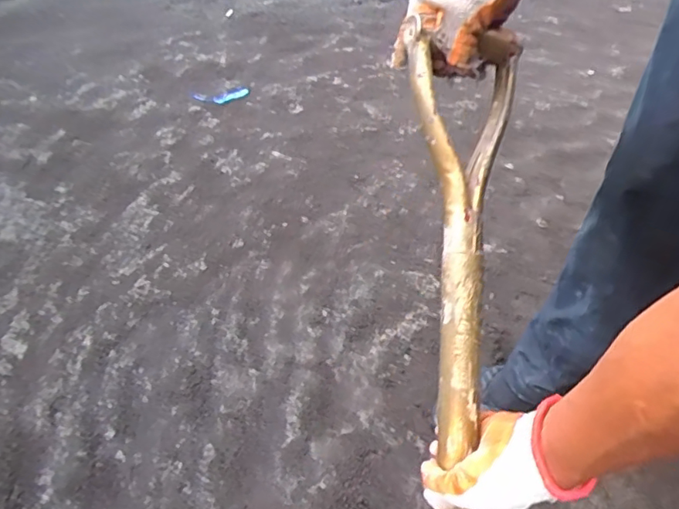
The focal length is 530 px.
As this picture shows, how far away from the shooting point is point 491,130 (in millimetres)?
501

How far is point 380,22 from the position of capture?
172.4cm

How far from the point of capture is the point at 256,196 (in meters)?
1.120

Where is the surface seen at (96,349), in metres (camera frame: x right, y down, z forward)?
(-0.402, 0.157, 0.869)

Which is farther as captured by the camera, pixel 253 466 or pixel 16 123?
pixel 16 123

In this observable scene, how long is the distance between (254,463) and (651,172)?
0.607m

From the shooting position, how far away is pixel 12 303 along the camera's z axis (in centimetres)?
94.4

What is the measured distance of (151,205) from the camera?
1106 mm

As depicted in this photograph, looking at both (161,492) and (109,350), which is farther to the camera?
(109,350)

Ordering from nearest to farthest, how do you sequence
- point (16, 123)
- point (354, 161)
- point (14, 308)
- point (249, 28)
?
1. point (14, 308)
2. point (354, 161)
3. point (16, 123)
4. point (249, 28)

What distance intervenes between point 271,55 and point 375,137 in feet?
1.618

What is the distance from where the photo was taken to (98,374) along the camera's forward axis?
0.837 metres

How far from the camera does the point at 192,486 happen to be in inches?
28.31

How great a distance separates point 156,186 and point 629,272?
948 mm

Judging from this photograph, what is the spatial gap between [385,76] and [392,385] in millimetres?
944

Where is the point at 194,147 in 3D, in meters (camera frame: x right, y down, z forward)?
(-0.346, -0.256, 1.250)

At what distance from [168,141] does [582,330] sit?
3.347ft

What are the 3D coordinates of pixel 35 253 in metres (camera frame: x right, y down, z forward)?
(-0.604, -0.002, 1.039)

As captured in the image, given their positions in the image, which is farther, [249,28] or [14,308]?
[249,28]

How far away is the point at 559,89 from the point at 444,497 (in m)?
1.208

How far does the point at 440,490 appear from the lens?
0.448m

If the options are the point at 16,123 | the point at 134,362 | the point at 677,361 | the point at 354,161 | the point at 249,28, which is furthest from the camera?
the point at 249,28

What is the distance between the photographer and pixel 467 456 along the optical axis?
17.84 inches
